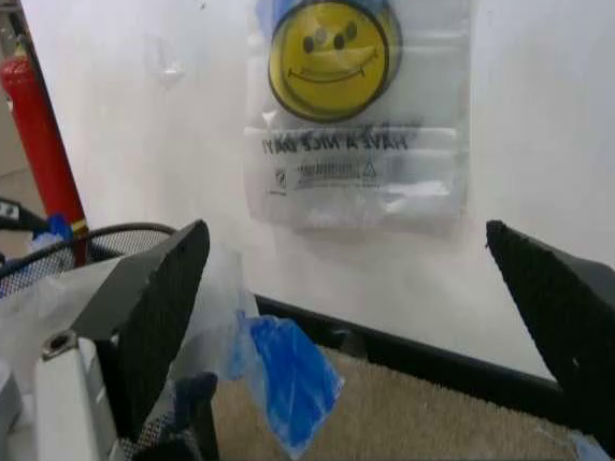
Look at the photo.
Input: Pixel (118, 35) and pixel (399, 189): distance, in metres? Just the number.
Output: 0.573
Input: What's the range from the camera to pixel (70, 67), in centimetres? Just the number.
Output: 76.9
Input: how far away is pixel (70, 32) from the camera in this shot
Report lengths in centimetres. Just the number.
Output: 73.2
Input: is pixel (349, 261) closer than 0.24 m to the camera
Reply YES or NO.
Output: NO
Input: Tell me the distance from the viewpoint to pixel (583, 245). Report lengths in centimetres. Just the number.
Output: 41.2
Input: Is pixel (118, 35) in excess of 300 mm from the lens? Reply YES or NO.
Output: YES
